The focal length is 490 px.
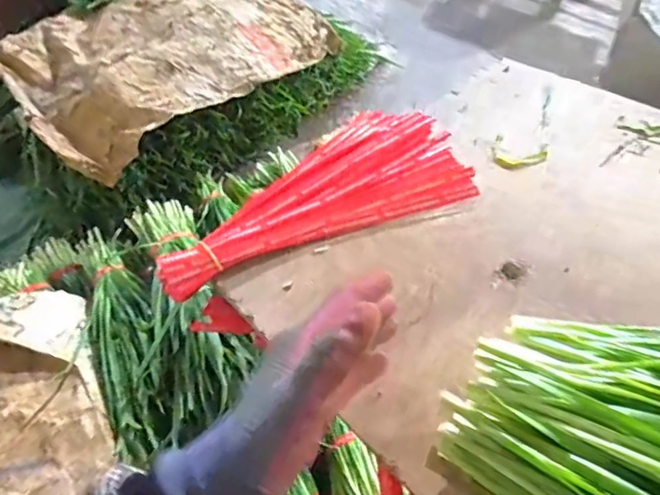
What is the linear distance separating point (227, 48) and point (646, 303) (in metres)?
0.965

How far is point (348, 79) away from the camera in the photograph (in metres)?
1.233

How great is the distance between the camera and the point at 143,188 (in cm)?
100.7

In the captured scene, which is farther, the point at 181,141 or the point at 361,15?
the point at 361,15

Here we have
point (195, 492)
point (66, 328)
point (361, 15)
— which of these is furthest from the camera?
point (361, 15)

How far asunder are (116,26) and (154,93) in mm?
286

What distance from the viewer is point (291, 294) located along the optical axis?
47.7 cm

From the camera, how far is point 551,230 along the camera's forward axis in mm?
471

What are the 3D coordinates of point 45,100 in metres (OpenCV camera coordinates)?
(-0.601, -0.310, 1.045)

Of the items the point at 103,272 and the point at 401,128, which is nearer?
the point at 401,128

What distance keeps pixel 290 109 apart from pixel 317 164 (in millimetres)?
649

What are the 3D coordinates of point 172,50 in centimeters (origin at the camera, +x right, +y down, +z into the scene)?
(-33.9, -42.4, 106.0)

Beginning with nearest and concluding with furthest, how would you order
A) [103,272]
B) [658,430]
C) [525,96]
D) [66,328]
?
[658,430] < [525,96] < [66,328] < [103,272]

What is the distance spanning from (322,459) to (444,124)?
1.581 ft

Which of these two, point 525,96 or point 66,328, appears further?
point 66,328

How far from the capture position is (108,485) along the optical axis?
25.5 centimetres

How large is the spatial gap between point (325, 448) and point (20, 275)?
25.38 inches

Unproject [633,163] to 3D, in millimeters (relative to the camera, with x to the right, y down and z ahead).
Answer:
(322, -89, 513)

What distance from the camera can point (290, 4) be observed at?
3.983 feet

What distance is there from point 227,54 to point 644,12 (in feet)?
3.658

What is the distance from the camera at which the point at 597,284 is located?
43.0 centimetres

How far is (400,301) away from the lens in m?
0.445

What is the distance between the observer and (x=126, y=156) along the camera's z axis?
95.3 cm
